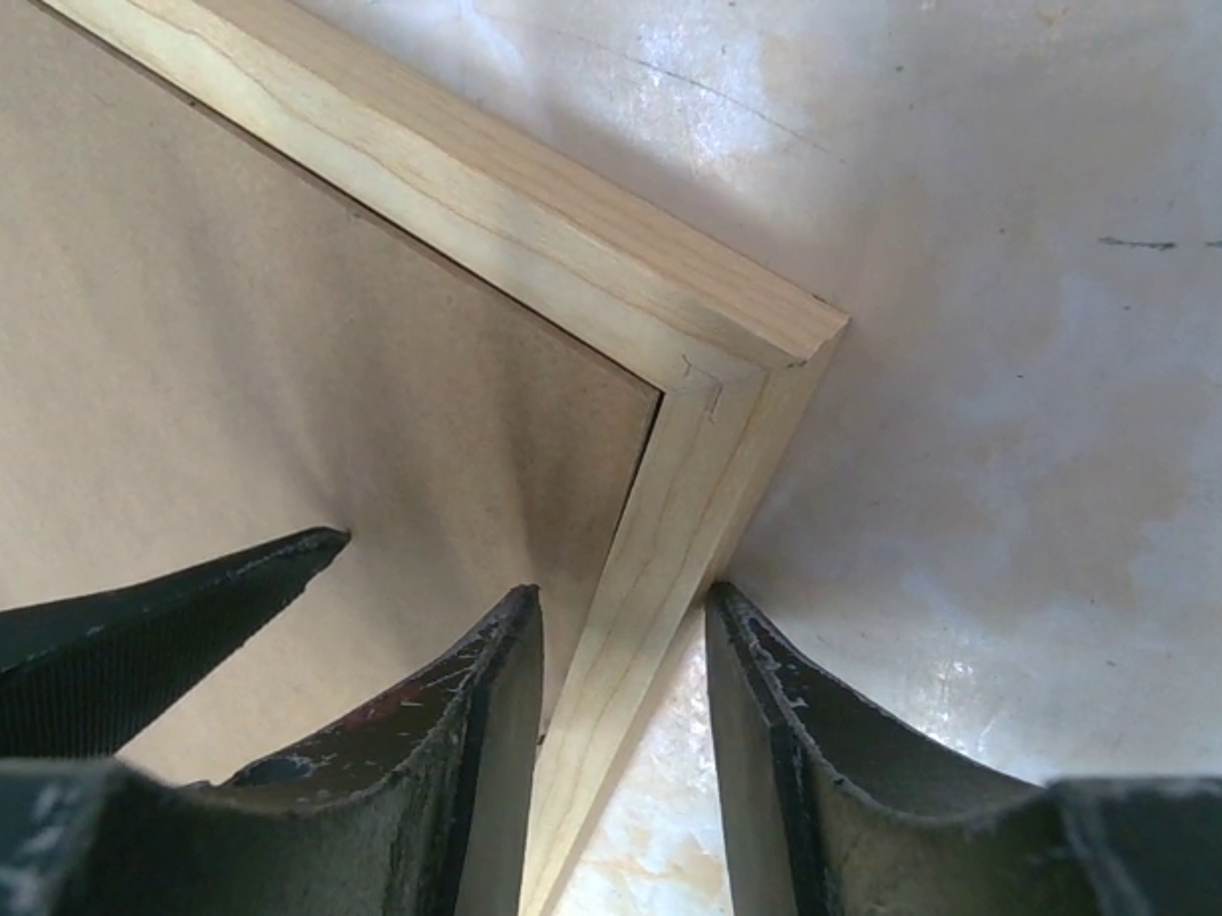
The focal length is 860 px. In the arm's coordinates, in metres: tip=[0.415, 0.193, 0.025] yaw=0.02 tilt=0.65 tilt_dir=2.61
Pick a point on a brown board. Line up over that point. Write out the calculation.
Brown board: pixel (205, 372)
Going straight down, the gripper lands at: (625, 601)
Gap right in the picture: about -0.110 m
Gap up in the picture: about 0.016 m
Picture right, in the arm's axes = (cos(yaw), sin(yaw)) = (cos(0.02), sin(0.02)) = (1.000, 0.020)
Picture up, in the arm's axes = (-sin(yaw), cos(yaw)) = (-0.020, 1.000)
Move = gap right * picture right + gap up * picture up = -0.110 * (1.000, 0.020) + 0.016 * (-0.020, 1.000) = (-0.110, 0.014) m
Goal = tip + move = (0.415, 0.193) + (-0.110, 0.014) = (0.305, 0.207) m
Length of the move = sqrt((-0.110)^2 + 0.014^2) = 0.111 m
Lined up before moving (within 0.02 m)? 0.111 >= 0.02, so no
